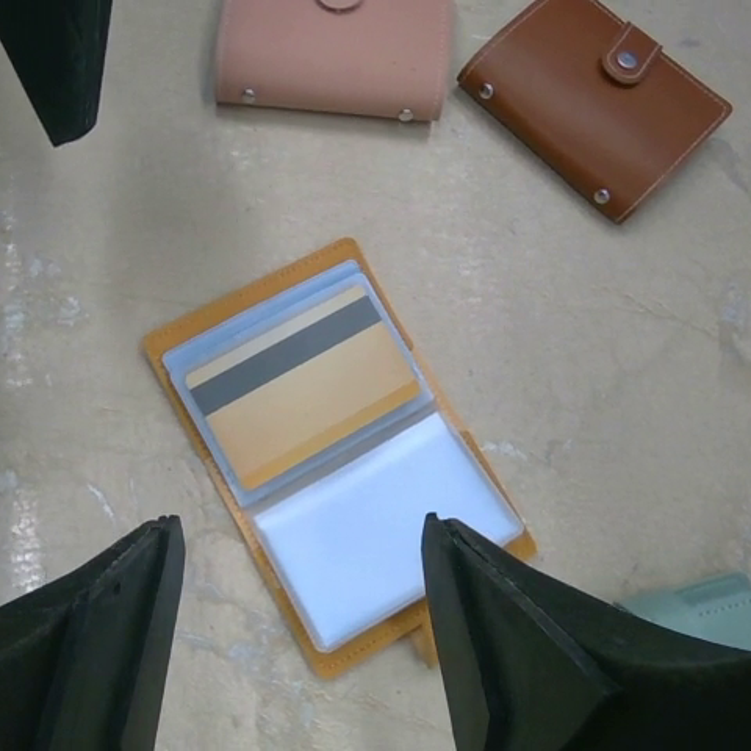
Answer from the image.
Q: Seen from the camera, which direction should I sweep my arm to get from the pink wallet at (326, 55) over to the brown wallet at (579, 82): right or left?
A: right
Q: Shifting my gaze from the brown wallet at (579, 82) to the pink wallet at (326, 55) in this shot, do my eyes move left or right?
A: left
